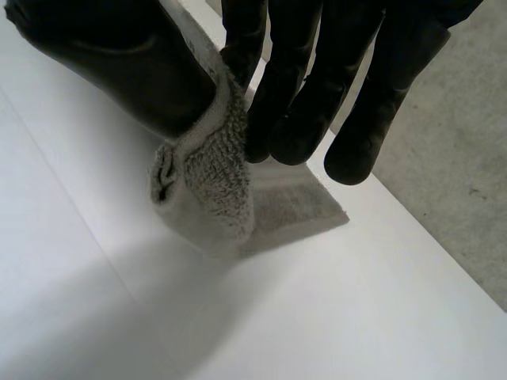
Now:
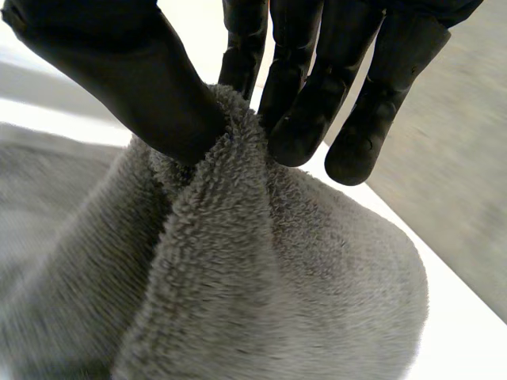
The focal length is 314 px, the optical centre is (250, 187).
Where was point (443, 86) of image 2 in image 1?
out of view
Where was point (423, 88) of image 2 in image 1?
out of view
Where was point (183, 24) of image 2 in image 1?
out of view
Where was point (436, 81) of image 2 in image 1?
out of view
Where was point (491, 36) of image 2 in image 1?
out of view
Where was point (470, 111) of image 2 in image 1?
out of view
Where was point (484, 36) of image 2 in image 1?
out of view
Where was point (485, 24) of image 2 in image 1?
out of view
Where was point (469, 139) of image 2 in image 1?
out of view
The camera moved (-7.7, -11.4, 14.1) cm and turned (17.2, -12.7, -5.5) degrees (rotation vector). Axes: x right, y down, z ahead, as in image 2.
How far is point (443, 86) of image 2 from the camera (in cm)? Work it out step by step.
In image 1: out of view, so can't triangulate
Depth by eye ≈ 55.7 cm
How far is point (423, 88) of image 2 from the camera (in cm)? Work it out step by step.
In image 1: out of view, so can't triangulate
Depth by eye ≈ 58.3 cm
